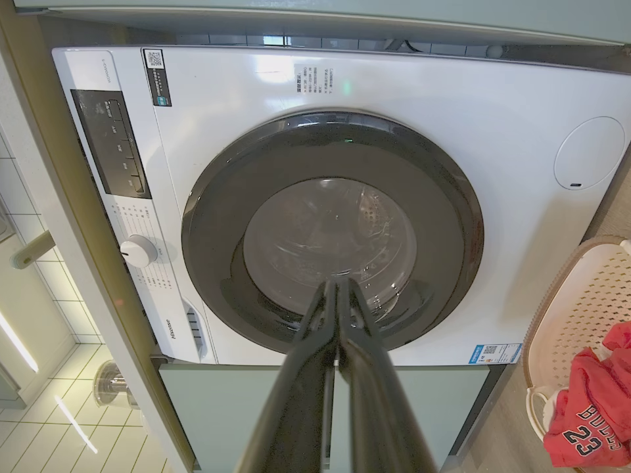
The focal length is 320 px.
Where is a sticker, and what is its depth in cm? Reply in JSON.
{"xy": [314, 76], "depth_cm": 41.0}
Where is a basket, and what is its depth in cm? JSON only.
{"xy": [624, 281], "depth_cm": 46.1}
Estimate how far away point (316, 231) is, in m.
0.554
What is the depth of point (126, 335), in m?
0.610
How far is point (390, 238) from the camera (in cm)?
57.3
